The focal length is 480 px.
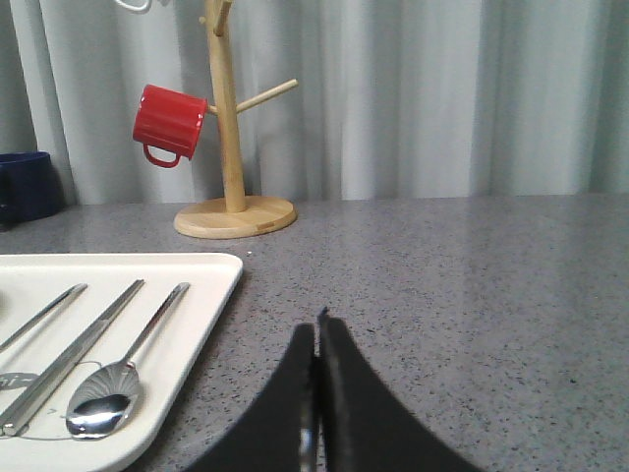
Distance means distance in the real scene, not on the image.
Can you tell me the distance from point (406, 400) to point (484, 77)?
0.481 m

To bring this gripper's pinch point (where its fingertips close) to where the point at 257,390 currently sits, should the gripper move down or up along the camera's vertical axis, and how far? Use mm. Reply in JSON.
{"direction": "down", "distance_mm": 65}

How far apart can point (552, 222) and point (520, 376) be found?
316 millimetres

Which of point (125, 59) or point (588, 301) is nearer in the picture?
point (588, 301)

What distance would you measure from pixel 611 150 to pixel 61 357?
67.5 centimetres

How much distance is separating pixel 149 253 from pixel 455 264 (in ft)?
1.009

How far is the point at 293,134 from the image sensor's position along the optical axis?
0.661m

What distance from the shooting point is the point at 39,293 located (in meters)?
0.421

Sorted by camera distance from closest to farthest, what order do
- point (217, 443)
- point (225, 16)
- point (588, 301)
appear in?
point (217, 443) → point (588, 301) → point (225, 16)

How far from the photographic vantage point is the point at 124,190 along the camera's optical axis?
28.20 inches

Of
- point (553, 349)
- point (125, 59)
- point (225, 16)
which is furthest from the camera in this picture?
point (125, 59)

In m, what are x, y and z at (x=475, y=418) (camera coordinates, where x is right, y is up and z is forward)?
(0.086, -0.101, 0.255)

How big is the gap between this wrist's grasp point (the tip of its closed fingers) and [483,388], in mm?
196

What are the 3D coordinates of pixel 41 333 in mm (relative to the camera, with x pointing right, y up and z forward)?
(-197, -79, 356)

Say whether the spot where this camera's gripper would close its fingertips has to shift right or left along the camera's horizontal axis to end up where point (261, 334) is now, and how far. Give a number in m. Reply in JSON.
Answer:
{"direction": "left", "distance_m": 0.038}

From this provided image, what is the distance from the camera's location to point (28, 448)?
0.810ft

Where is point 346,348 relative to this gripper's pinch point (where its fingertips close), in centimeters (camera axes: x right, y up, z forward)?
(0.4, 0.7, -1.9)

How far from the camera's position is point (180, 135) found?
52.4 centimetres

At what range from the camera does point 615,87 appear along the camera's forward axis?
2.044ft

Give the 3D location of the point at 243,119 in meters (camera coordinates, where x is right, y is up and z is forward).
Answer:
(-0.093, 0.144, 0.661)

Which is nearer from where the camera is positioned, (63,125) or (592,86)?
(592,86)

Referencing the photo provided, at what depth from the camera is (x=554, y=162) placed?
2.139 feet

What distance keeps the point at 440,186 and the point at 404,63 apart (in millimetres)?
172

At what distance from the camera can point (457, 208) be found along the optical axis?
2.022 feet

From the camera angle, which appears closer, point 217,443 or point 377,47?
point 217,443

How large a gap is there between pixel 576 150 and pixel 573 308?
0.354 metres

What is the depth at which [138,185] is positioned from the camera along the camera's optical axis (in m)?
0.717
